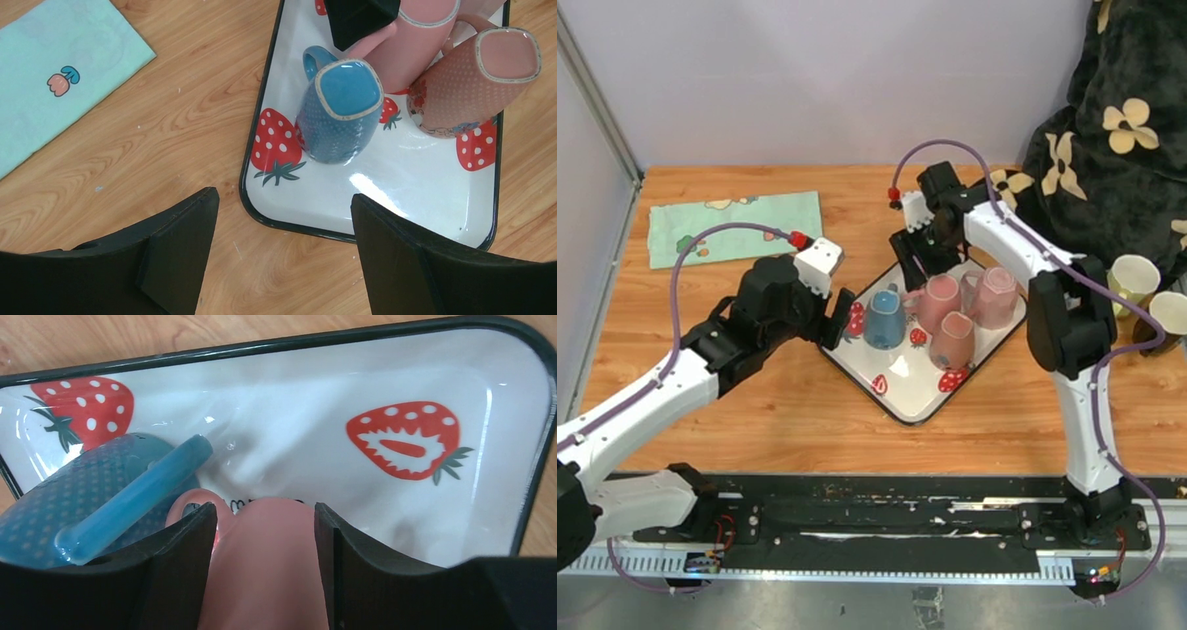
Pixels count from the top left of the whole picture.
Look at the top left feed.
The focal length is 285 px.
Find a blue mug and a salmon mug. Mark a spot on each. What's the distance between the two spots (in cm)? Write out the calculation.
Blue mug: pixel (342, 111), depth ≈ 20.9 cm
Salmon mug: pixel (473, 79), depth ≈ 22.6 cm
Difference in the image plane ≈ 11.4 cm
Depth difference = 22.6 − 20.9 = 1.7 cm
Total distance = √(difference in the image plane² + depth difference²) = √(11.4² + 1.7²) = 11.5 cm
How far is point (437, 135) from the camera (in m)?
0.31
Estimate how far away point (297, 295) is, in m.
0.29
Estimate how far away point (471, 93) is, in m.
0.23
